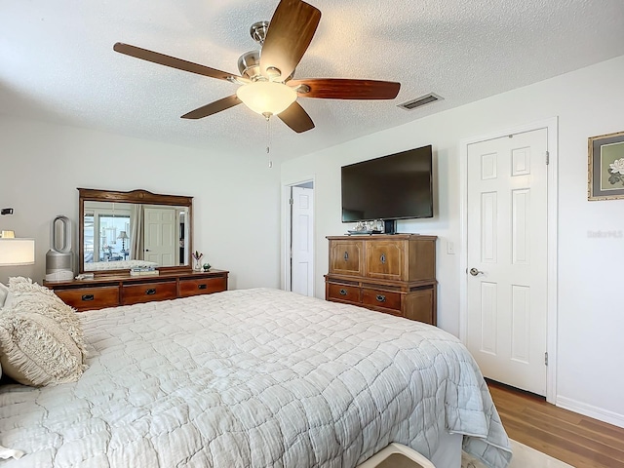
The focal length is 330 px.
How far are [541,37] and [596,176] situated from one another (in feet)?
3.44

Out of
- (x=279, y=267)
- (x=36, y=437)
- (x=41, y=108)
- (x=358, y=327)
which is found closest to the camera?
(x=36, y=437)

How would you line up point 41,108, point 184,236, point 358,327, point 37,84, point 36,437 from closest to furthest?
1. point 36,437
2. point 358,327
3. point 37,84
4. point 41,108
5. point 184,236

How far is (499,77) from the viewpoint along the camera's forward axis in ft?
8.20

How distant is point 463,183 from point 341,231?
1.65m

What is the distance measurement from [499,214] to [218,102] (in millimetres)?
2426

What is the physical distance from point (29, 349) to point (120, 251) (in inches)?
124

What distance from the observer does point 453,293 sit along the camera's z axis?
123 inches

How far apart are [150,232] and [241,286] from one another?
4.73 feet

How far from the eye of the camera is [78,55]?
2.15 metres

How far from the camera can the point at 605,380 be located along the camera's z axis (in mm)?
2268

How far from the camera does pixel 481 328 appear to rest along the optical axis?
293 centimetres

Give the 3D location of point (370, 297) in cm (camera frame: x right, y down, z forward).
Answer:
(58, 63, 321)

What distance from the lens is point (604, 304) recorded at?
7.51 feet

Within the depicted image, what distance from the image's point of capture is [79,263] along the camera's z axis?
3.64 meters

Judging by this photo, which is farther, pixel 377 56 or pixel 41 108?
pixel 41 108

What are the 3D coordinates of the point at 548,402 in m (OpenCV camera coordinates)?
(1.81, 1.29, 2.51)

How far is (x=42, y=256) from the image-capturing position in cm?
347

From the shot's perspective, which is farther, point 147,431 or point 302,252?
point 302,252

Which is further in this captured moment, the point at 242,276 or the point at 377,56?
the point at 242,276

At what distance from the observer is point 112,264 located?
382 cm

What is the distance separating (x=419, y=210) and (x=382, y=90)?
1512mm

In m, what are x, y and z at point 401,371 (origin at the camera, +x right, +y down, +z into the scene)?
(0.35, 0.54, 1.30)
